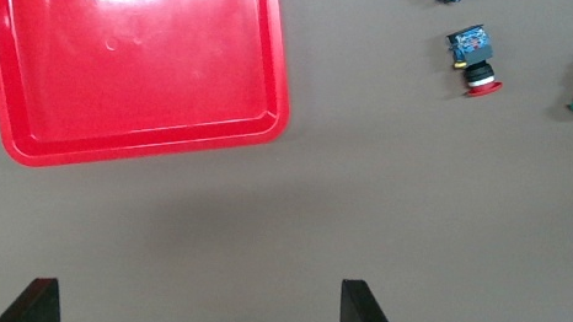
- How much do I need to move up or down, in my own frame, to center the gripper on the red tray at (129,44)? A rough figure will do. Write numbers in words.
- Ten centimetres up.
- Does the red tray lie left or right of the jaws?
- Left.
- Please estimate how far the red tray lies ahead of the gripper tips along its pointing axis. A rough figure will do. Write numbers in words.
- Forty centimetres.
